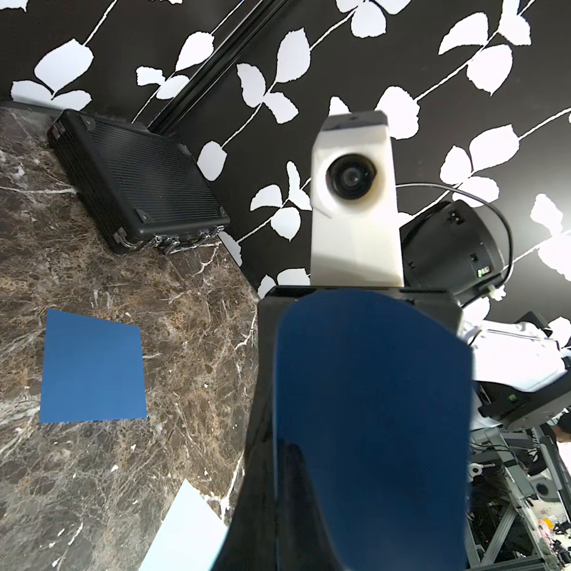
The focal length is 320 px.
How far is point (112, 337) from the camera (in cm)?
41.4
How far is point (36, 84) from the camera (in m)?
0.500
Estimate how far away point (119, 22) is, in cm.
50.2
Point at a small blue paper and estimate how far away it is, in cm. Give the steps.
Location: (94, 355)
Endpoints: (93, 318), (93, 420)
Size in the image = 420 - 318 = 102 px
Real size ≈ 11.5 cm
Distance = focal length × real size / size in the image = 320 × 11.5 / 102 = 36.1 cm
